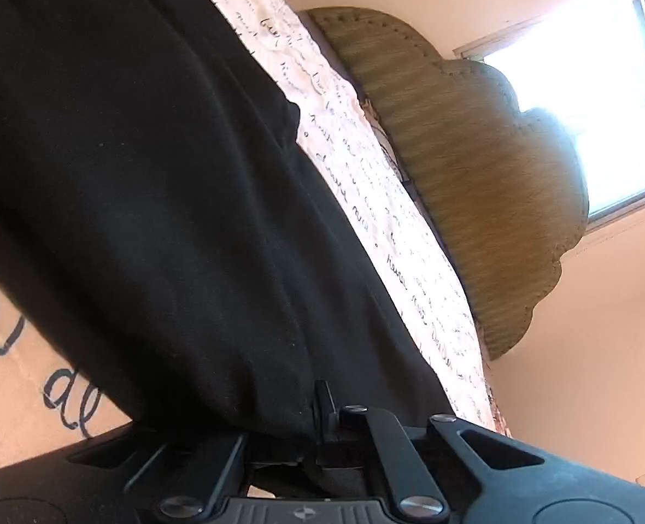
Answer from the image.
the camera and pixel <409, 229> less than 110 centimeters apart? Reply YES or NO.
YES
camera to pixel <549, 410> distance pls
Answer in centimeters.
202.5 centimeters
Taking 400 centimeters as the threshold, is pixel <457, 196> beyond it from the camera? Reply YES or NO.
NO
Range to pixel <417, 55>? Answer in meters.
1.323 meters
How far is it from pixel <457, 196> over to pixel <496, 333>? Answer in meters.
1.018 meters
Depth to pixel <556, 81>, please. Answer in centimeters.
141.2 centimeters
